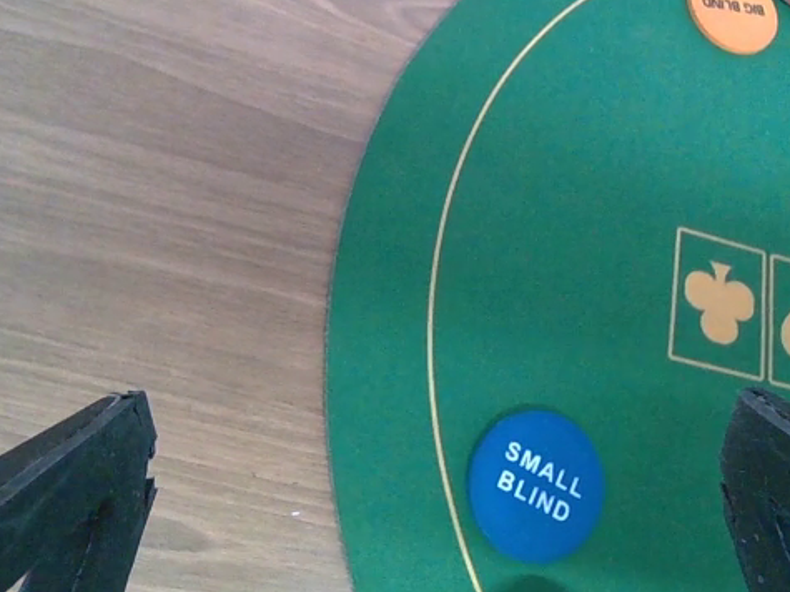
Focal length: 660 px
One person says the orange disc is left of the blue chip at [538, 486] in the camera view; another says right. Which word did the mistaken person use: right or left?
left
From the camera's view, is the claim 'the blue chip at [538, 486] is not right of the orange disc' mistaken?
no
